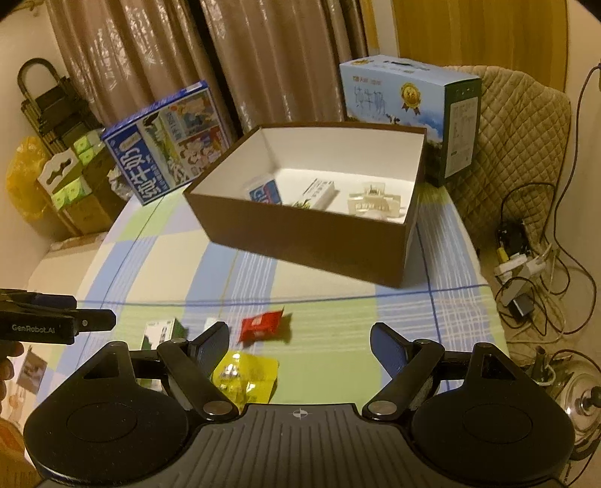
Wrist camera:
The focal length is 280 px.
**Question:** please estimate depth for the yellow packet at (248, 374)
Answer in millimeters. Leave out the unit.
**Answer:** 312

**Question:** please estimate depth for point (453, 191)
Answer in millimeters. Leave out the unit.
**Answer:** 628

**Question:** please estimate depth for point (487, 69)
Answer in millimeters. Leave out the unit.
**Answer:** 422

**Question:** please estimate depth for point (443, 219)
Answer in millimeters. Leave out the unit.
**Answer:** 423

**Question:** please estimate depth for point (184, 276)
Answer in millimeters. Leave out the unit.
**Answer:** 466

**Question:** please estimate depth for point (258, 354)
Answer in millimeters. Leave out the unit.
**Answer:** 346

